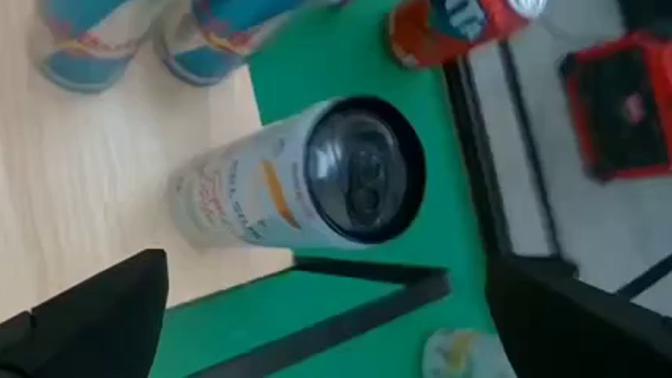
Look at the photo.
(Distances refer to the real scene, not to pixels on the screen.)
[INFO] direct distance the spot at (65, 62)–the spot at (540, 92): 218.3 centimeters
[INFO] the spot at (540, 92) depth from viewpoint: 216.8 centimeters
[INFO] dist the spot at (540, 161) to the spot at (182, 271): 203.8 centimeters
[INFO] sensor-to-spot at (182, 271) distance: 29.2 centimeters
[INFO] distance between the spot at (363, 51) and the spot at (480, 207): 18.8 centimeters
